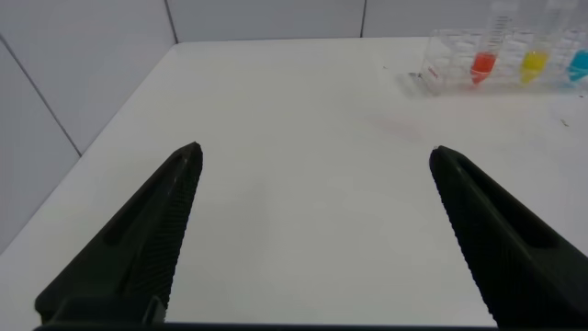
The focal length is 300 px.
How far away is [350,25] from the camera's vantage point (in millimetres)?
611

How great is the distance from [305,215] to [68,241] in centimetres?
22.5

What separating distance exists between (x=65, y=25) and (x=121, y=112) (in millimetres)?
125

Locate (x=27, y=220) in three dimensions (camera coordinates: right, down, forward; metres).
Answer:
(-0.263, 0.056, 0.296)

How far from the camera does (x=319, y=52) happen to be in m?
0.55

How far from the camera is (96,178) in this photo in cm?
33.5

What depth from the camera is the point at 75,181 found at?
0.33 metres

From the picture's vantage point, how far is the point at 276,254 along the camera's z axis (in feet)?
0.86

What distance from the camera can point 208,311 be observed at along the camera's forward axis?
22.8 cm

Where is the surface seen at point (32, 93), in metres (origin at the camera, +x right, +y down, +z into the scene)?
(-0.265, -0.074, 0.304)

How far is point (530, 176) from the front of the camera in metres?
0.32

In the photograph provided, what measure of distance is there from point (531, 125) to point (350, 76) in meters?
0.25

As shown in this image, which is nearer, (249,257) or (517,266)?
(517,266)

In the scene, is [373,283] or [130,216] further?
[373,283]

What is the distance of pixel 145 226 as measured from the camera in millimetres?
76

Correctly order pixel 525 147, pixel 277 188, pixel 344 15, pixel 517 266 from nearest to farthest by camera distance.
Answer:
pixel 517 266
pixel 277 188
pixel 525 147
pixel 344 15

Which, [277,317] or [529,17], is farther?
[529,17]

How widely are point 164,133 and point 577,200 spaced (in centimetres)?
46.7

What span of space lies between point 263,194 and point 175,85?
281 millimetres

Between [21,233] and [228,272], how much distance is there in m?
0.21

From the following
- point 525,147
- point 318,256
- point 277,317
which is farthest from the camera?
point 525,147

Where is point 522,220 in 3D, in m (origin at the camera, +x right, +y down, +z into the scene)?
(0.062, 0.015, 0.078)

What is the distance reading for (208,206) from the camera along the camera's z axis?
302 mm
